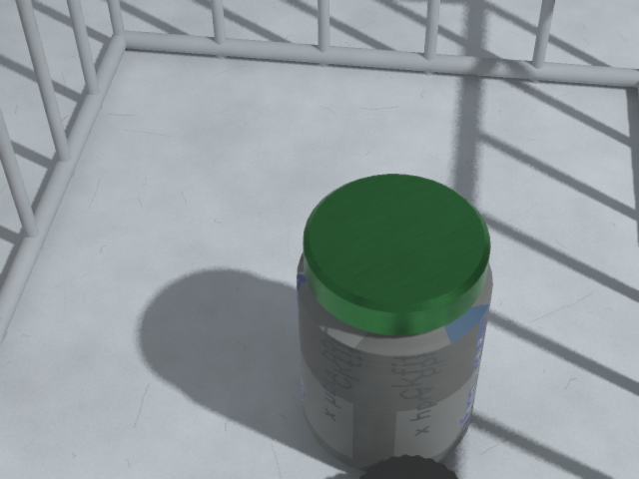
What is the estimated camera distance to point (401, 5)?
57.9 centimetres

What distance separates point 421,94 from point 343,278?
22.7cm

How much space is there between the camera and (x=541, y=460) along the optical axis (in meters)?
0.390

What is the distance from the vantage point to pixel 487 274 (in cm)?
34.6

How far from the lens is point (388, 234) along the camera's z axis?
0.334m

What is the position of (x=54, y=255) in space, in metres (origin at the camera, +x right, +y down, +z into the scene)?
(-0.114, 0.007, 0.460)

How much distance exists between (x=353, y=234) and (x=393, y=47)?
0.243 m

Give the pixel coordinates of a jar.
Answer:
(391, 317)

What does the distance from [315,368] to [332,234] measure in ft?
0.164

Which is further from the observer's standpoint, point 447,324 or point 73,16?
point 73,16

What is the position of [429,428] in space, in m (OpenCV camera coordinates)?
(0.037, 0.064, 0.362)

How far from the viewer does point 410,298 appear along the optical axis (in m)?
0.316

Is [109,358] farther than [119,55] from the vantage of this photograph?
No

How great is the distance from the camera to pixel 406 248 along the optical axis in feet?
1.081

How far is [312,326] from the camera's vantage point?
34.0 centimetres

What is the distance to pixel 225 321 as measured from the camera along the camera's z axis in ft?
1.427

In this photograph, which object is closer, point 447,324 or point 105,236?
point 447,324

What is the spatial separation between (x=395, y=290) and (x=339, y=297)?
0.055 ft
